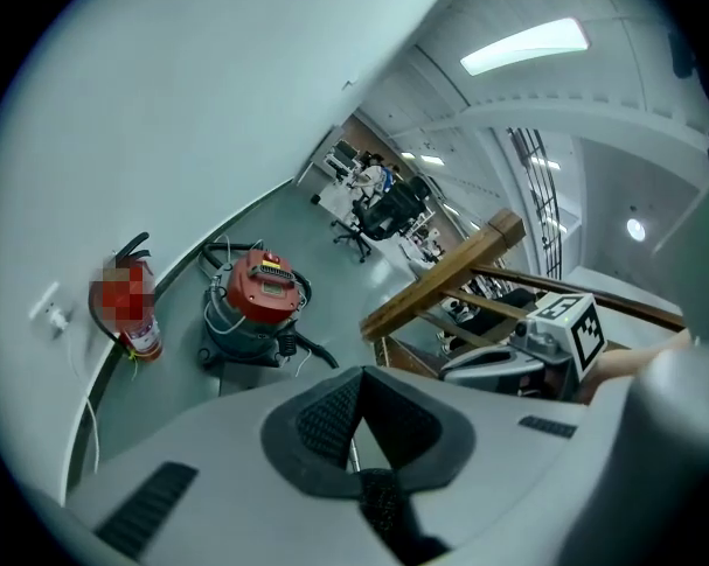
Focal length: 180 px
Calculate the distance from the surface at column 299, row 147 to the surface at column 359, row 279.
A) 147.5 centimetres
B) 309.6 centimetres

A

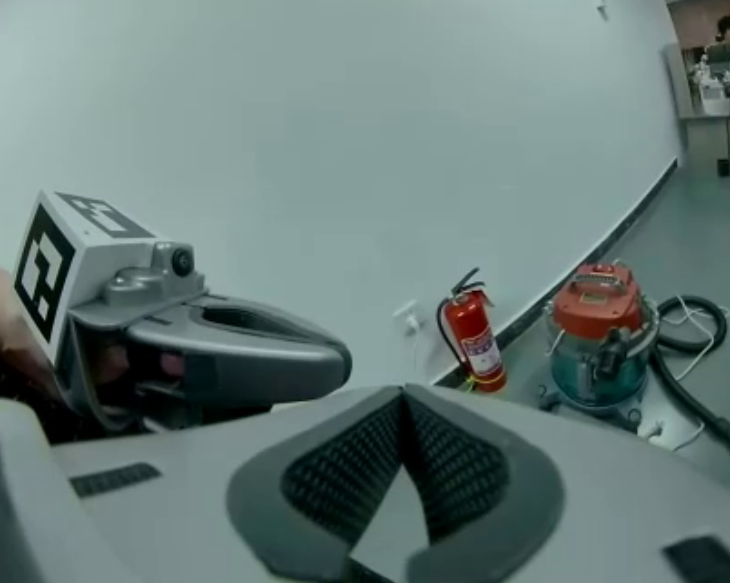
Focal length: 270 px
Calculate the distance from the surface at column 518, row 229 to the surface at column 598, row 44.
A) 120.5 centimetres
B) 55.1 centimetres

A

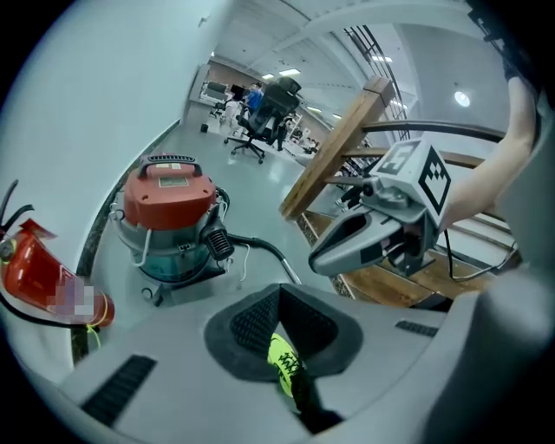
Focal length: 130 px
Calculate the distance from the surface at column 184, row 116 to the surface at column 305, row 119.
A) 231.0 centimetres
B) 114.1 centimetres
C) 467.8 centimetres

C

